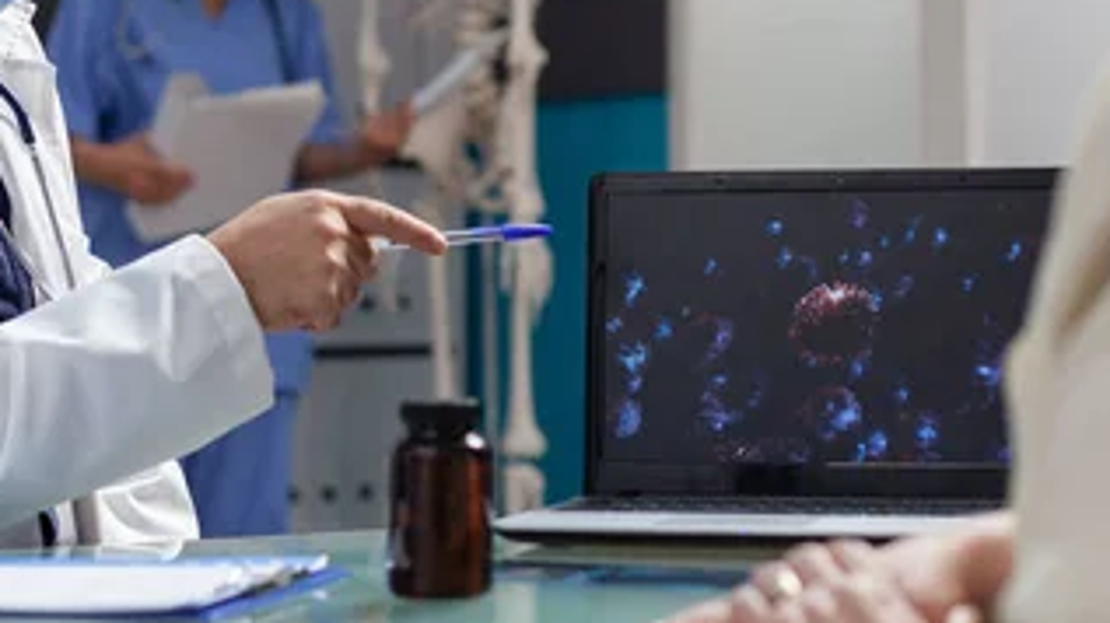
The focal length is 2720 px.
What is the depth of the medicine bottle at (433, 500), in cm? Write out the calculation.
Edges: (440, 401), (440, 600)
Real size ≈ 11.0 cm
Size in pixels = 600 - 401 = 199 px
Depth = focal length × real size / size in pixels = 2720 × 11.0 / 199 = 150.4 cm
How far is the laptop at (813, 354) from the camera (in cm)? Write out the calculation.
Edges: (501, 533), (1055, 172)
Real size ≈ 42.8 cm
Size in pixels = √((1055 - 501)² + (533 - 172)²) = 661 px
Depth = focal length × real size / size in pixels = 2720 × 42.8 / 661 = 176.1 cm
